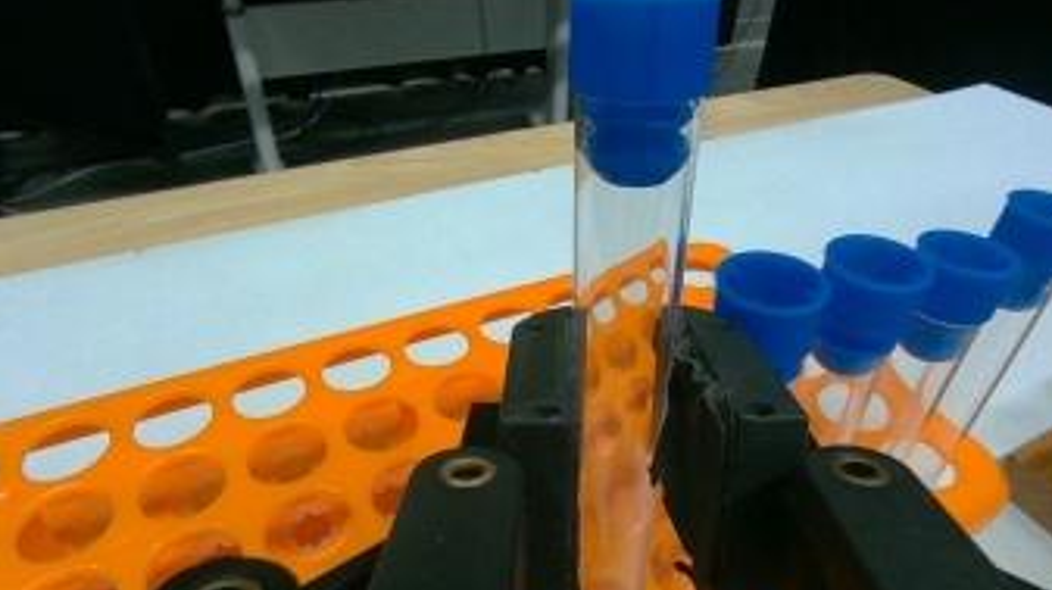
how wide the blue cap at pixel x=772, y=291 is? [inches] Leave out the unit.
0.6

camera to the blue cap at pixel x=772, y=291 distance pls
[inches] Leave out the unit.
3.5

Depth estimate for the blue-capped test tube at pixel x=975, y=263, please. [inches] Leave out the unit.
4.6

